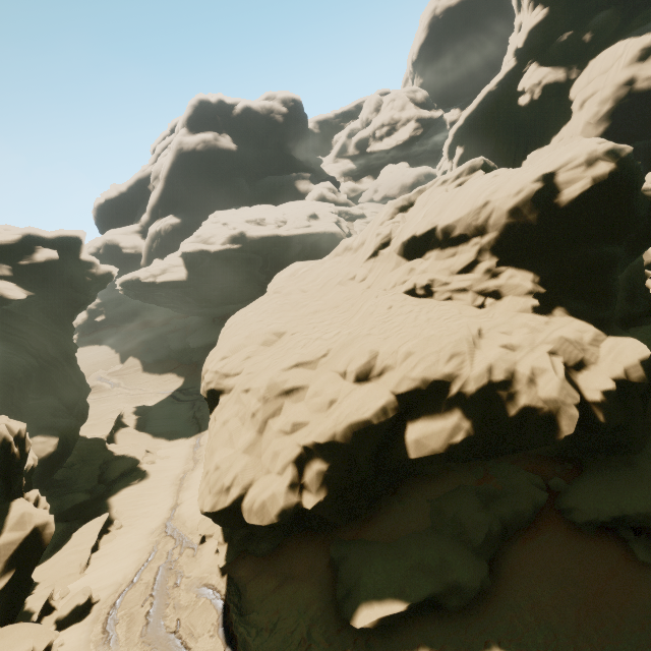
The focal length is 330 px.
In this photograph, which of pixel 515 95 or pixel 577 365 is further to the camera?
pixel 515 95

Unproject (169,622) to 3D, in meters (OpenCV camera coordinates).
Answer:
(-5.81, 11.04, 12.12)

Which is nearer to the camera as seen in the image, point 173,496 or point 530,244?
point 530,244

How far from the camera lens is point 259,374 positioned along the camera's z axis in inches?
564

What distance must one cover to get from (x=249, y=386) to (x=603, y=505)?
12.9 m

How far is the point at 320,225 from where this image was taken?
49.7 m

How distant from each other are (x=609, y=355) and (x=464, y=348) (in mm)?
4373

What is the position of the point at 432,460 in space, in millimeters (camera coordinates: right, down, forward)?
(3377, 4241, 10242)

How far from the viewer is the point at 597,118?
28953 mm

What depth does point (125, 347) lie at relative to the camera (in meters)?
59.9

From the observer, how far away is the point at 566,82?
32531 mm

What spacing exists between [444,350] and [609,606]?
7.96 m

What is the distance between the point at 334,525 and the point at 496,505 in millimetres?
5509

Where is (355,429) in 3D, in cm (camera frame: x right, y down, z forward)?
(102, 354, 1106)

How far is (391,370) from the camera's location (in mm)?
11828

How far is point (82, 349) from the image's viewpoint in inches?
2413

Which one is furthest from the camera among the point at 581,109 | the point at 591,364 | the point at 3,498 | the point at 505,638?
the point at 581,109

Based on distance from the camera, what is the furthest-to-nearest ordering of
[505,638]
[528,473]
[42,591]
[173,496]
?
1. [173,496]
2. [42,591]
3. [528,473]
4. [505,638]

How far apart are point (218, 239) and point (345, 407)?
133 ft

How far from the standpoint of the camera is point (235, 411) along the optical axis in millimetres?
13766

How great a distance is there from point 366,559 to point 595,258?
13.2 m

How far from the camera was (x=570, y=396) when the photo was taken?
378 inches
